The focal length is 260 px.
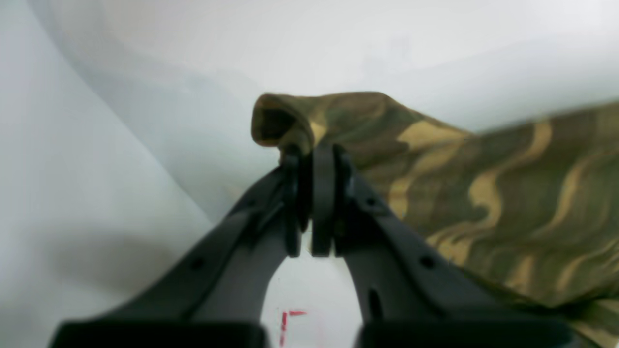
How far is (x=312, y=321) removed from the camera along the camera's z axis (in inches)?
19.95

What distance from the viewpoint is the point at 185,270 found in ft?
0.20

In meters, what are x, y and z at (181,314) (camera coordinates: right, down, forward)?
(-0.025, 0.026, 0.050)

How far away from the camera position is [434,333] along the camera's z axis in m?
0.04

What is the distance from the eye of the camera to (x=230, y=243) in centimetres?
6.8

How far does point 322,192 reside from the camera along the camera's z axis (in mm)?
96

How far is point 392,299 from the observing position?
68 mm

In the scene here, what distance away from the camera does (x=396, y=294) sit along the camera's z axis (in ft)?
0.21

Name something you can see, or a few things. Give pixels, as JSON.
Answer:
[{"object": "shirt", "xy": [483, 193]}]

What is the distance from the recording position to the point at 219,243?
0.07 meters

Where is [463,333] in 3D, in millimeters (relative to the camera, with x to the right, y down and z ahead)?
(22, 24, 39)

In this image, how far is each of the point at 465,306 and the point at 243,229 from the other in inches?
2.20

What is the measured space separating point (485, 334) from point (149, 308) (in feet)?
0.20
